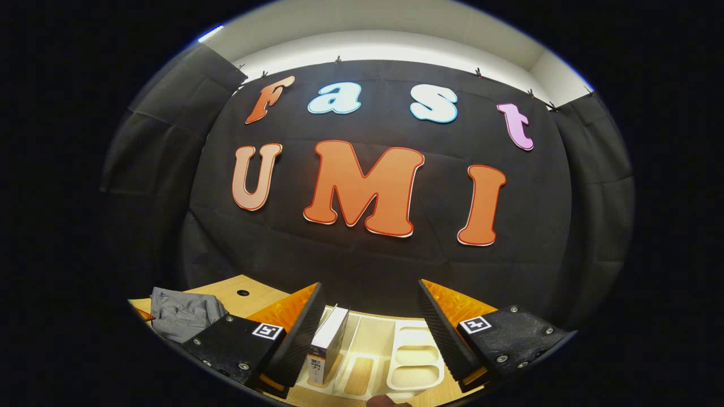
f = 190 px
What's the distance to the surface at column 405, row 231 from the camera position, in m? Round it. Return JSON.
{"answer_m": 0.53}
please estimate depth for the surface at column 511, row 181
Use m. Round it. Return JSON.
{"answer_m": 0.46}
Tell me the distance from the camera to the surface at column 496, row 223. Use m. Round it. Return JSON.
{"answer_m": 0.47}
What's the range from the camera to the surface at column 310, row 134, in m? Round it. Return JSON.
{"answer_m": 0.60}
distance from camera to the surface at column 284, row 187, in m? Round it. Return JSON.
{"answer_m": 0.61}
Which one's nearer, the surface at column 258, row 327 or the surface at column 506, row 271? Return JSON.
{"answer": "surface at column 258, row 327"}
How far do you reckon the surface at column 506, row 271 is from the surface at column 258, row 327, in m? Round it. Return JSON.
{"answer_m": 0.71}
What is the distance between the surface at column 310, row 134 and the surface at column 511, row 181, measured point to point, in m? Round it. Return JSON.
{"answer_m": 0.73}
